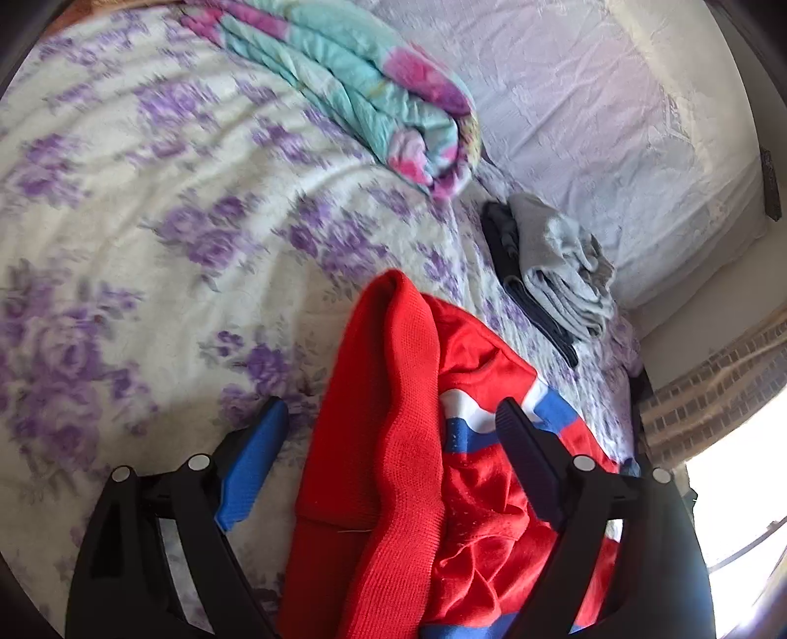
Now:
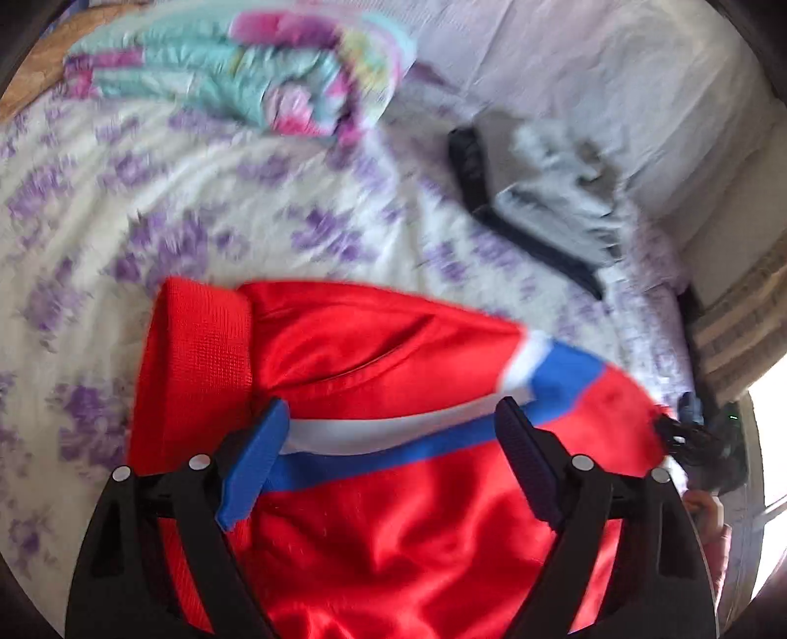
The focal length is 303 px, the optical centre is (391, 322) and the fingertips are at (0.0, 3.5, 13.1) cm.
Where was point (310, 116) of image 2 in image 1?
[423, 167]
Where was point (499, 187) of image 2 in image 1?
[529, 265]
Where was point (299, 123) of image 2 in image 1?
[416, 168]
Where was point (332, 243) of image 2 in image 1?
[446, 281]
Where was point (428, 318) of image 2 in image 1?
[497, 349]
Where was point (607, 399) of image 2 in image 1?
[576, 440]
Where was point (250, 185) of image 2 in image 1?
[386, 209]
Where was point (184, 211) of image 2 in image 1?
[342, 209]
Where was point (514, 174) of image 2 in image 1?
[543, 257]
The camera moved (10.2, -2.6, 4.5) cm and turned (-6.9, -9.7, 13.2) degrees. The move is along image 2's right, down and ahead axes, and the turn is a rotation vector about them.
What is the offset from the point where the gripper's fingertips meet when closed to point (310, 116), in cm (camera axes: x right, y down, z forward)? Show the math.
In image 1: (423, 167)
Lens distortion: too large to triangulate
Depth by eye ≈ 20.4 cm
Right of the camera ≈ -6.8 cm
Down from the camera ≈ -17.3 cm
Offset = (right, down, depth) - fingertips = (-6.8, -17.3, 20.4) - (0.0, 3.5, 13.1) = (-6.8, -20.8, 7.3) cm
If I closed now, would that point be between the fingertips? no
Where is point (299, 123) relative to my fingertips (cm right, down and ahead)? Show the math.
In image 1: (416, 168)
Lens distortion: too large to triangulate
Depth by eye ≈ 20.3 cm
Right of the camera ≈ -7.6 cm
Down from the camera ≈ -16.6 cm
Offset = (right, down, depth) - fingertips = (-7.6, -16.6, 20.3) - (0.0, 3.5, 13.1) = (-7.6, -20.1, 7.2) cm
If I closed now, would that point be between the fingertips? no
